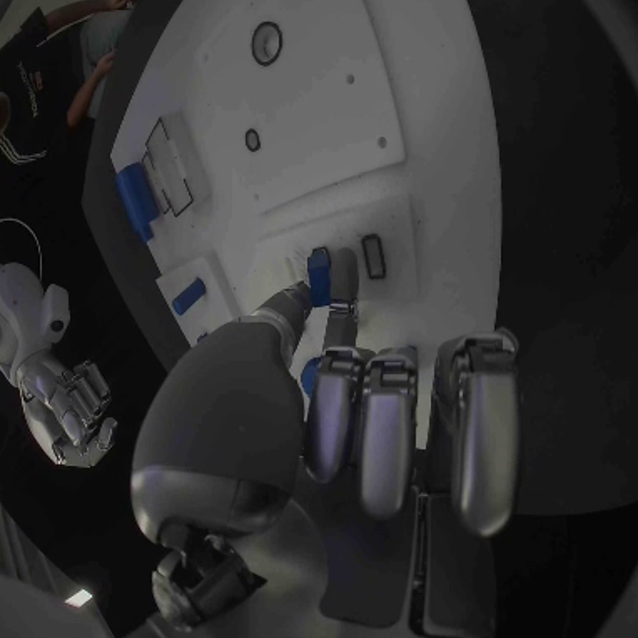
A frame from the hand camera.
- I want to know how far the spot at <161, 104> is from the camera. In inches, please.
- 5.6 in.
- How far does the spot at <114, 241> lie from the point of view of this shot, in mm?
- 330 mm.
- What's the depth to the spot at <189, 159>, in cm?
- 15.1 cm.
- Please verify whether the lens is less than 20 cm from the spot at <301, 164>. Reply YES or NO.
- YES.
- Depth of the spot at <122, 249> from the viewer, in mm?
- 327 mm.
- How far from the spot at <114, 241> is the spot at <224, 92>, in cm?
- 40.9 cm.
